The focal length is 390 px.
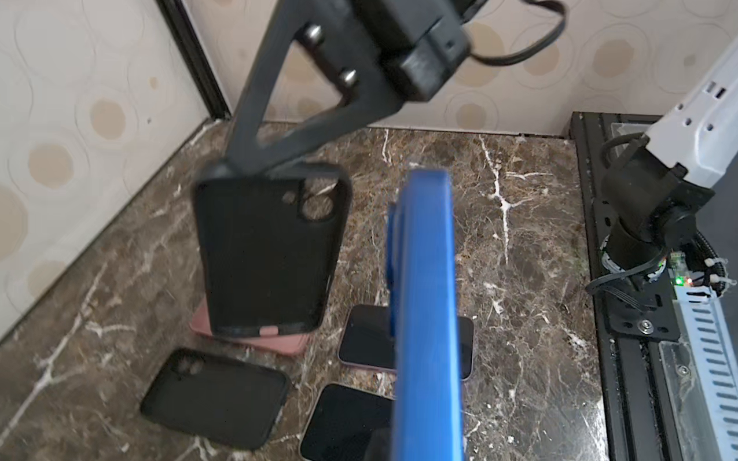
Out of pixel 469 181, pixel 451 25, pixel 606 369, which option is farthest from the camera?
pixel 469 181

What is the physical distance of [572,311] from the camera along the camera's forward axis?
1.385 feet

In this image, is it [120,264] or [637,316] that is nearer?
[637,316]

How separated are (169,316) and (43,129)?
322 mm

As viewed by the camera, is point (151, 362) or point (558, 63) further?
point (558, 63)

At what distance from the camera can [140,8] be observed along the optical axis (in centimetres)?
71.4

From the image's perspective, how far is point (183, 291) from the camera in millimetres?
543

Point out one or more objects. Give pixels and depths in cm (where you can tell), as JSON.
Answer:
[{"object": "blue phone", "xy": [427, 362]}, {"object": "empty black case", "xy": [265, 253], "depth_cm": 23.6}, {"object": "marble table", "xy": [524, 253], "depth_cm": 48.5}]

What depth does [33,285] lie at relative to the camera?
60.7cm

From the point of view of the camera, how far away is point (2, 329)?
572 mm

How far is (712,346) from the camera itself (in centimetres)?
36.5

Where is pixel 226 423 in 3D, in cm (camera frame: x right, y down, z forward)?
(-14.1, 18.3, 41.5)

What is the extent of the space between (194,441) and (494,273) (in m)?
0.36

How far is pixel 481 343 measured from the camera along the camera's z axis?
418mm

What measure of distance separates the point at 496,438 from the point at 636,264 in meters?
0.23

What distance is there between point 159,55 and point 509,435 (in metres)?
0.81

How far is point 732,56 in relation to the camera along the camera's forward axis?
29.0cm

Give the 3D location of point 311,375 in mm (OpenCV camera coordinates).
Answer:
(-60, 148, 434)
